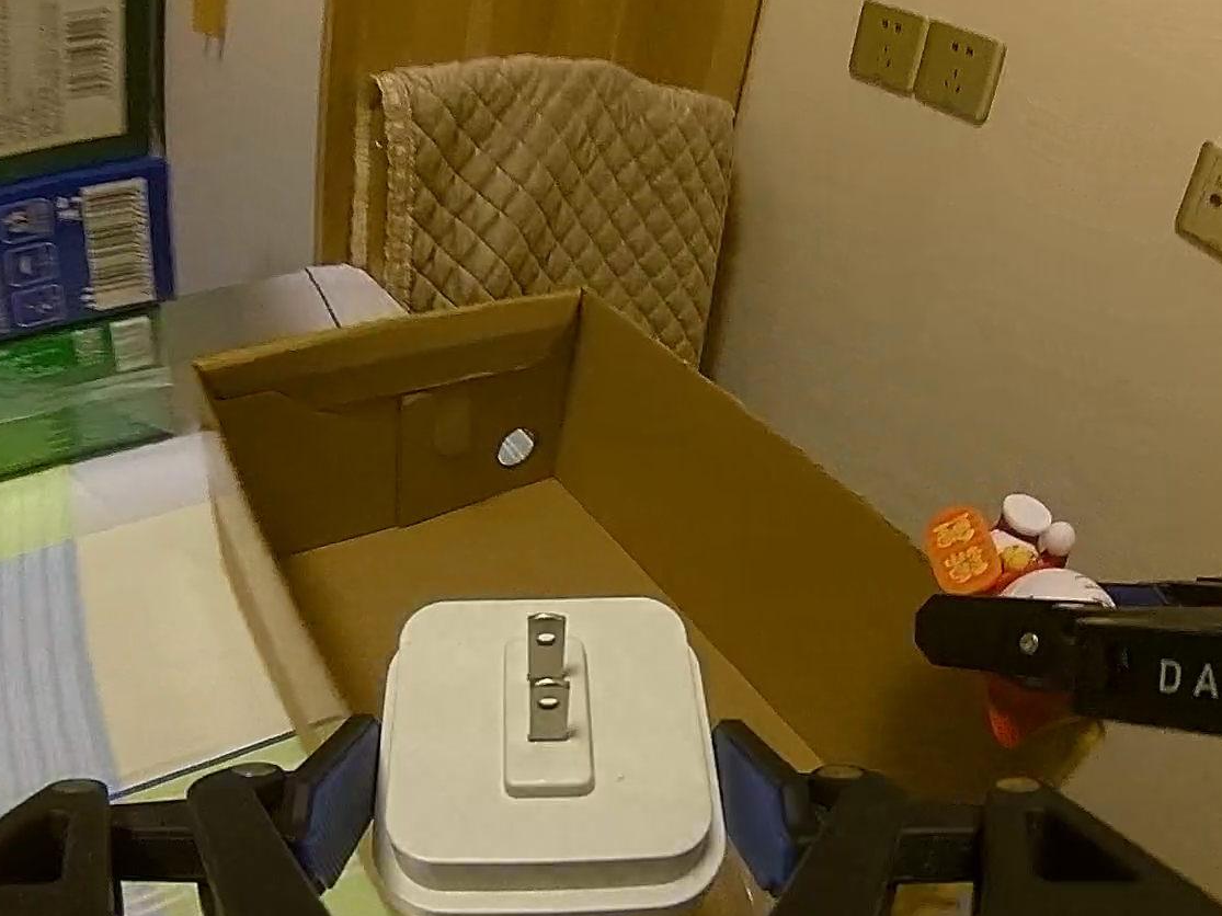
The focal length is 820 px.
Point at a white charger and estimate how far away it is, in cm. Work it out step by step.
Pixel: (548, 762)
Endpoints: (379, 768), (714, 761)
Apparent size = sqrt((714 - 379)^2 + (768 - 761)^2) = 335 px
Actual size ≈ 5.7 cm
Depth = focal length * actual size / apparent size = 820 * 5.7 / 335 = 14.0 cm
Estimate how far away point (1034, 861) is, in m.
0.072
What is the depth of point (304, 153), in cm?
66.9
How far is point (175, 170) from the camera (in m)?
1.192
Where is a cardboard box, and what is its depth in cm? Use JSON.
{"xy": [67, 248], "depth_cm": 37.4}
